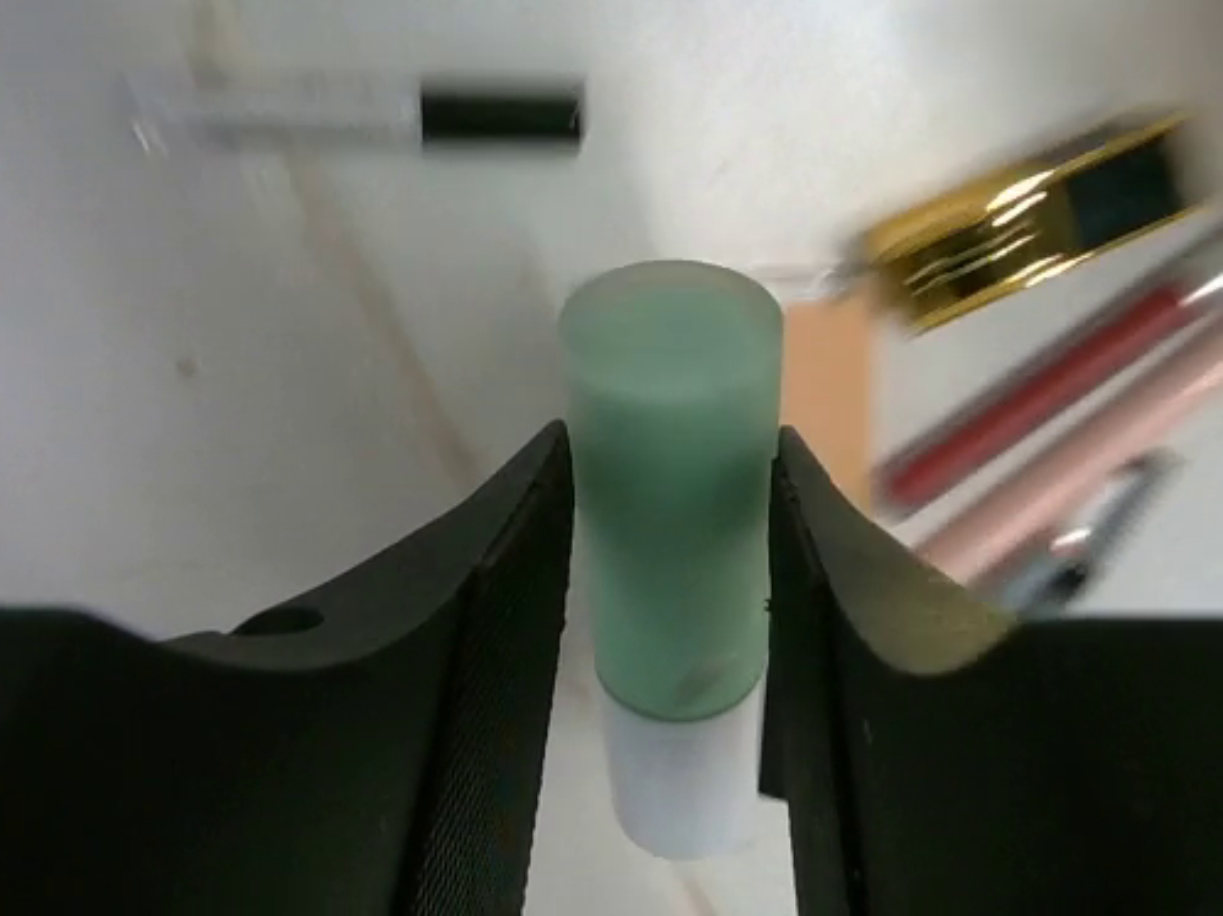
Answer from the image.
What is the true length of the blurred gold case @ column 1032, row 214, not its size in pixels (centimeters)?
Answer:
7.6 cm
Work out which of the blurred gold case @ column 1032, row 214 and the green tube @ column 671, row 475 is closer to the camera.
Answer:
The green tube
